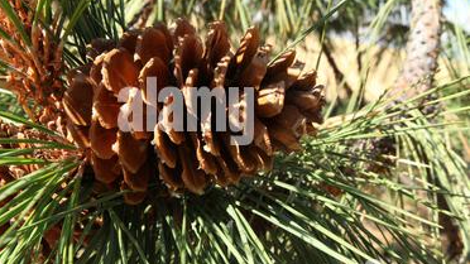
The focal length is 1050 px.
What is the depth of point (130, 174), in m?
0.438
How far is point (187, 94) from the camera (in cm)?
41.8
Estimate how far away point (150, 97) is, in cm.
42.3
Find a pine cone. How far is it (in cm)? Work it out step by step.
Position in the image: (185, 72)
Endpoints: (68, 115), (324, 100)
Size in the image = √((324 - 68)² + (115 - 100)²) = 256 px
True size ≈ 10.5 cm
Distance from the camera = focal length × true size / size in the image = 1050 × 10.5 / 256 = 43.1 cm
